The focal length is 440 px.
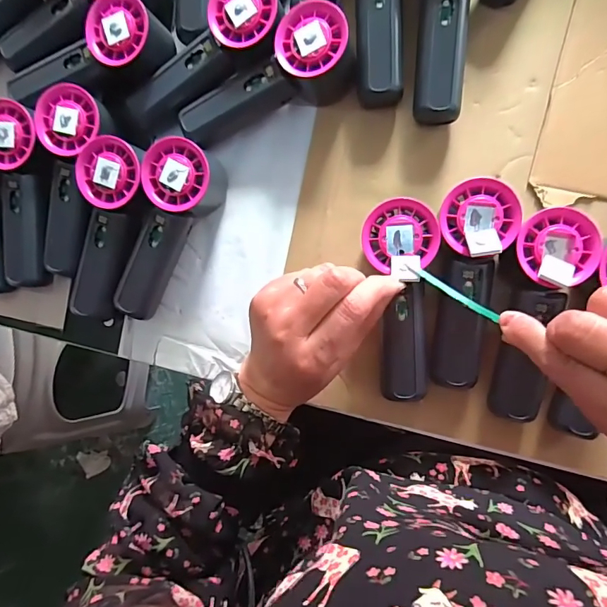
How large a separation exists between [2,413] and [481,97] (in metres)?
0.763

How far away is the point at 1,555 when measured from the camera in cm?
142.1

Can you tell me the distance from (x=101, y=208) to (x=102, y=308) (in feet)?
0.290

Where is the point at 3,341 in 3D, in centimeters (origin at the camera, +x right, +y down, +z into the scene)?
(-47.1, 6.0, 69.7)

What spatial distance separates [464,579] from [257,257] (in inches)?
11.49

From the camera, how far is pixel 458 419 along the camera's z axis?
0.364 m

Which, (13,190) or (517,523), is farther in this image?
(13,190)

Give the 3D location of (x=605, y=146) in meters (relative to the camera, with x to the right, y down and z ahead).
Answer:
(0.245, -0.127, 0.354)

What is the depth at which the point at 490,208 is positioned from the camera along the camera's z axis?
0.323 metres

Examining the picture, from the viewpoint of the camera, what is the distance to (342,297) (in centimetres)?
27.9

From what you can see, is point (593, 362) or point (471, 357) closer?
point (593, 362)

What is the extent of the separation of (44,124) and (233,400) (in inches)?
11.08

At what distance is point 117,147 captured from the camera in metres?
0.365

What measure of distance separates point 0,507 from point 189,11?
1624 mm

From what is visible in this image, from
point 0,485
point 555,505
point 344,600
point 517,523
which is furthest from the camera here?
point 0,485

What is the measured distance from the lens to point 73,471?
1.242m

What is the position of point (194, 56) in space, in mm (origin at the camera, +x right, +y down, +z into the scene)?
(-91, -207, 378)

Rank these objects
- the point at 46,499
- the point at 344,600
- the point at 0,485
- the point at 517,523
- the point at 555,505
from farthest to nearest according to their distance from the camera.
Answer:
the point at 0,485 → the point at 46,499 → the point at 555,505 → the point at 517,523 → the point at 344,600

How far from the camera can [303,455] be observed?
0.441 m

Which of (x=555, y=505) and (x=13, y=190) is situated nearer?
(x=555, y=505)

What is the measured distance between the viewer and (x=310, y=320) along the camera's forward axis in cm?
28.2

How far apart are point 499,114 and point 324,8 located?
0.164 meters

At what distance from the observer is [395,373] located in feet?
1.132
